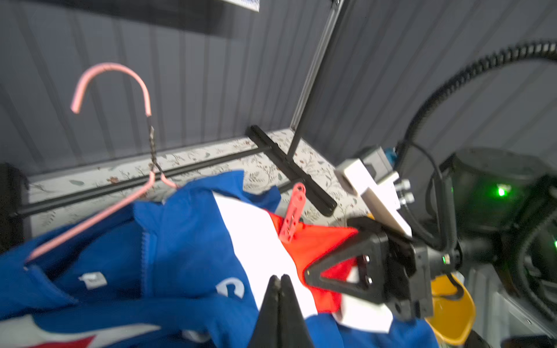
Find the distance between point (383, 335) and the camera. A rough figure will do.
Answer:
It's roughly 21 centimetres from the lens.
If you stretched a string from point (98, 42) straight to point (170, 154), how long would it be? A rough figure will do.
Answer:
It's about 25 centimetres.
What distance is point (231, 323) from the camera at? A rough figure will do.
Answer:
Approximately 15 centimetres.
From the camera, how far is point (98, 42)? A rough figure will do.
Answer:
35 centimetres or so.
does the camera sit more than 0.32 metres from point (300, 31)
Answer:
Yes.
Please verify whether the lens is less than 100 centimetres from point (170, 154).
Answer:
Yes.
